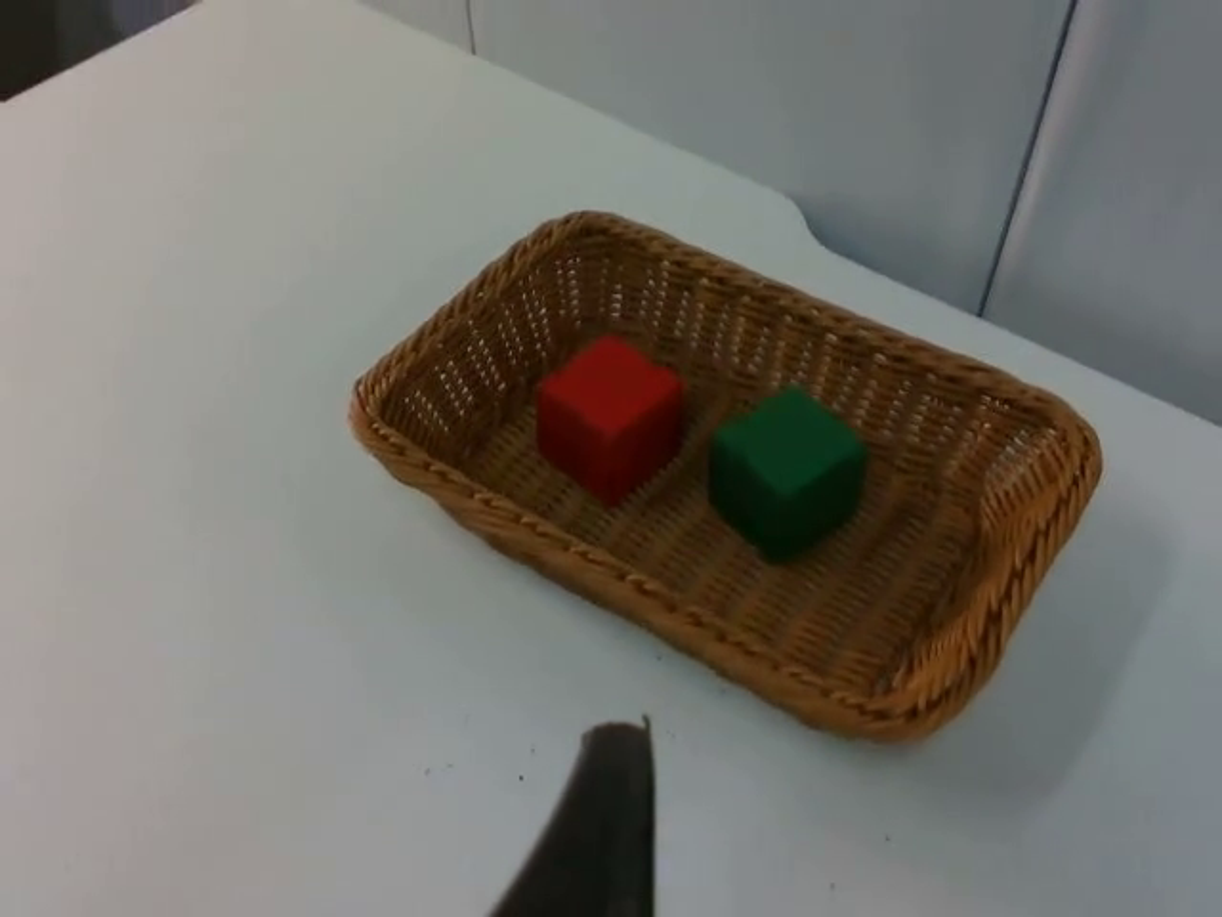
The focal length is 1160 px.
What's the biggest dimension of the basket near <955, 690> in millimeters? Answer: 293mm
